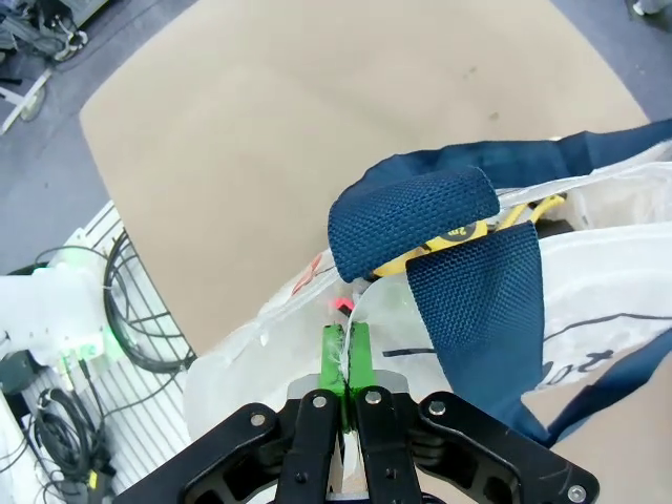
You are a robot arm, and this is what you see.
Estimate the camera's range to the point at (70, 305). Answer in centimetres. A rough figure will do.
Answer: about 50 centimetres
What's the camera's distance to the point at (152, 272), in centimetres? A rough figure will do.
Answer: about 41 centimetres
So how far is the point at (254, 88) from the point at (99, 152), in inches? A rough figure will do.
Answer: about 9 inches
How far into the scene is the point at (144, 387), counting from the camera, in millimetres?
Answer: about 550 millimetres
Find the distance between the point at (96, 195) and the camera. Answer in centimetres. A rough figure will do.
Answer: about 145 centimetres
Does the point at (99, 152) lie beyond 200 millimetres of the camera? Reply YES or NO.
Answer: YES
